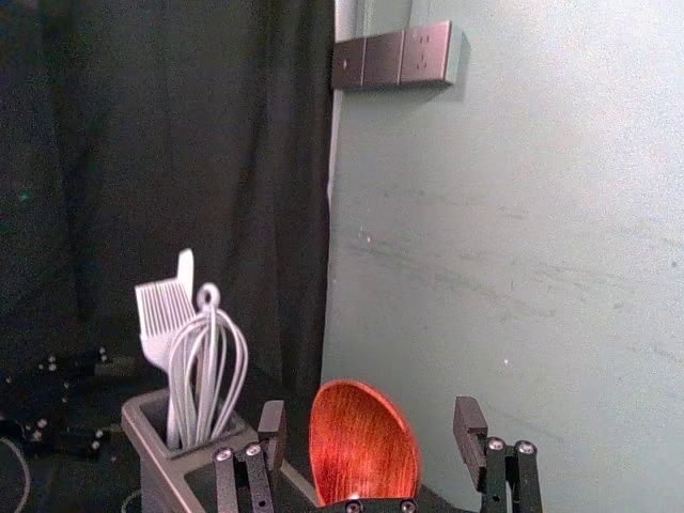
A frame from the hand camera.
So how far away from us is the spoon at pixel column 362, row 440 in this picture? 19.4 cm
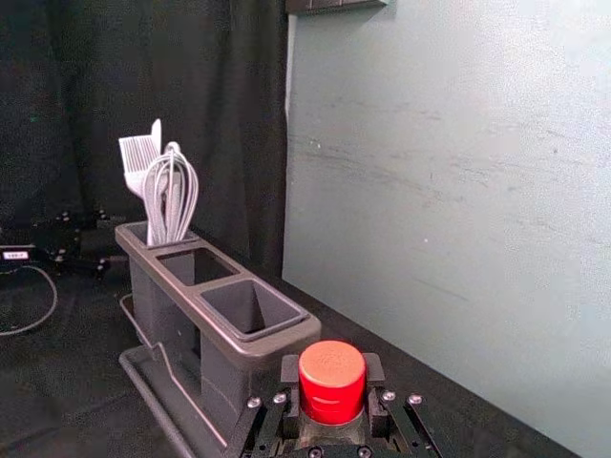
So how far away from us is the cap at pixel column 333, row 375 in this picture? 13.7 cm
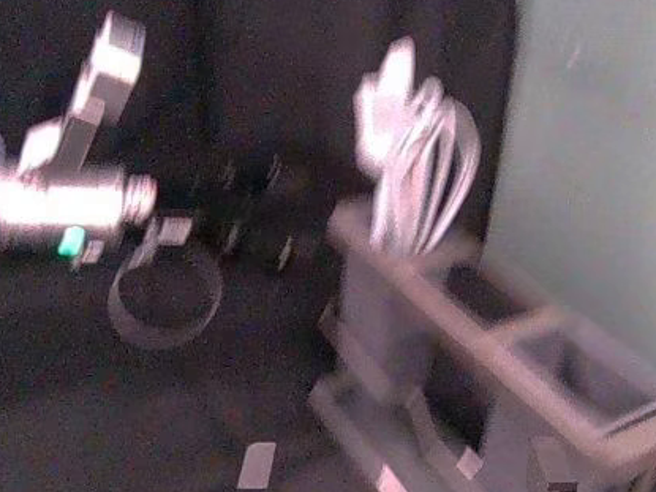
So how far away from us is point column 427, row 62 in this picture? 97.5 cm
